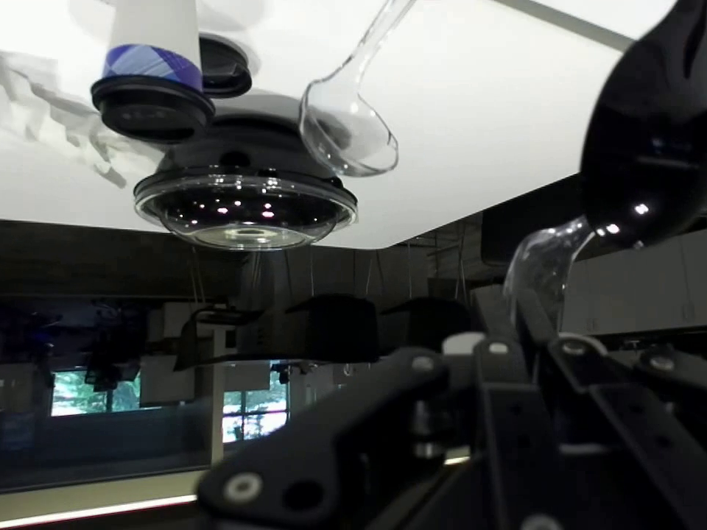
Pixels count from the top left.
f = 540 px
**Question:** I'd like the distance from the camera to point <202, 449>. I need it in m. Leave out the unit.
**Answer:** 6.86

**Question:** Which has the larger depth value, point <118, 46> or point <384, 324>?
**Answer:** point <384, 324>

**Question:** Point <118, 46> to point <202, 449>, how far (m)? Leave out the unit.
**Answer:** 7.11

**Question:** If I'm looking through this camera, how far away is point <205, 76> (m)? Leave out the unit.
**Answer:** 0.54

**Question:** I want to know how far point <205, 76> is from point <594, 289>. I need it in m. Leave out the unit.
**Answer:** 4.65

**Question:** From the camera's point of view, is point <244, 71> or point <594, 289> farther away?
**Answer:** point <594, 289>

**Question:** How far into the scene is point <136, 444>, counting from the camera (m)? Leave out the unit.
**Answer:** 6.63

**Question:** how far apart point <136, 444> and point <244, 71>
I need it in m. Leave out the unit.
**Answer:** 6.97

